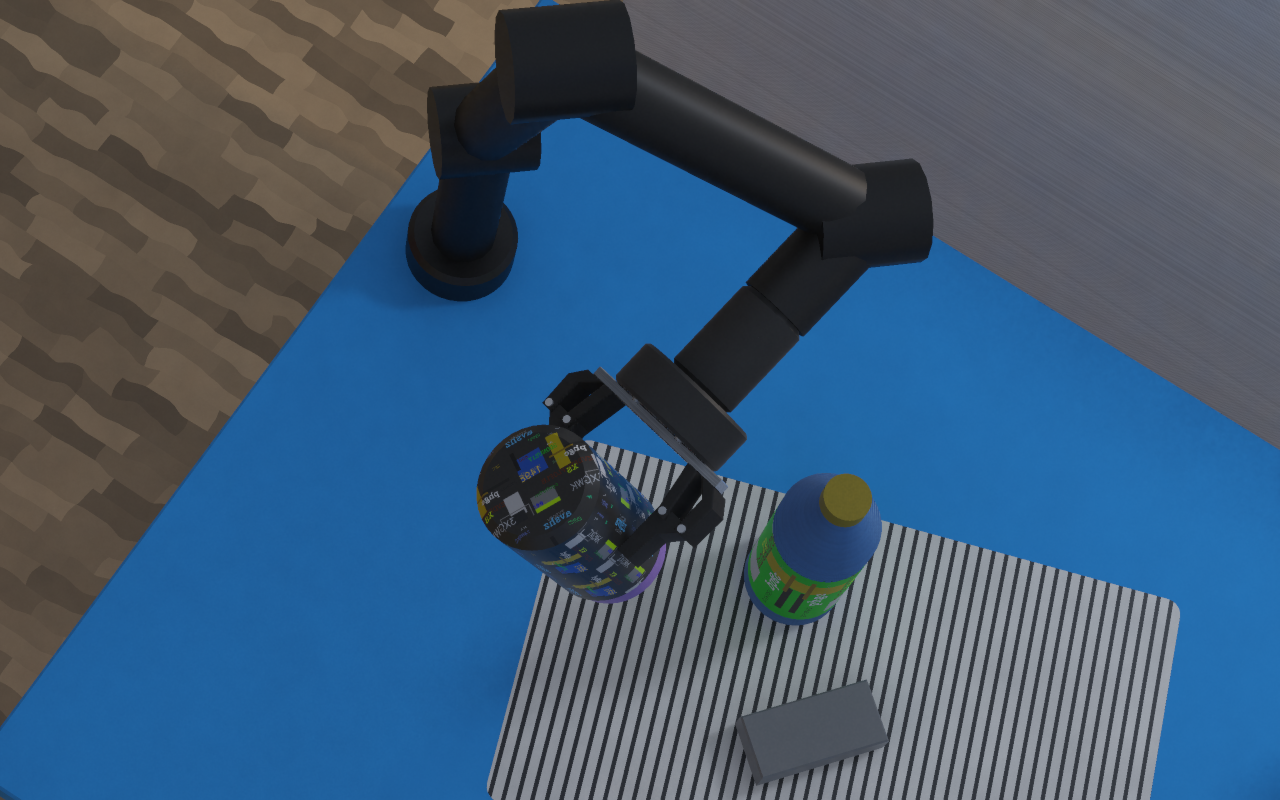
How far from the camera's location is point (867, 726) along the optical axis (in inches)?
66.23

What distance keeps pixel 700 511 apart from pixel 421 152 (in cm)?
151.4

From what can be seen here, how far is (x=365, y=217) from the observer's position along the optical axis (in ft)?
9.19

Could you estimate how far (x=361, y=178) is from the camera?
110.84 inches

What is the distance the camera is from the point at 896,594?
5.706 feet

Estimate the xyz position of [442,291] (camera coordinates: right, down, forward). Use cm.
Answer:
(-13.2, -7.3, 175.3)

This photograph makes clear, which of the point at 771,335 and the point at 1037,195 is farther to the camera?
the point at 1037,195

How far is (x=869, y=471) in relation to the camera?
1.77 m

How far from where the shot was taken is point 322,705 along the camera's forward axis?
165.9 centimetres

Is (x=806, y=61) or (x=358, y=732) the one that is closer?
(x=358, y=732)

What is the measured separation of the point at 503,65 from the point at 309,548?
0.49 meters

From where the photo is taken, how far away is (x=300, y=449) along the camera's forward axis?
5.629 ft

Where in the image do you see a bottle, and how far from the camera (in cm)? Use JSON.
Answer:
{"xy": [813, 548], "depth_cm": 160.2}

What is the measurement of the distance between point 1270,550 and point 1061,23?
1.384ft

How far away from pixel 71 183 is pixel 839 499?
4.669ft

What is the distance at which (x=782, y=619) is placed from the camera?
5.618 ft

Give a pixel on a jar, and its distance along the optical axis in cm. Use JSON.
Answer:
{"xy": [566, 513], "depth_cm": 134.4}

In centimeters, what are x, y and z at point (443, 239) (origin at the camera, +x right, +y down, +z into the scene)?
(-12.9, -10.6, 172.0)
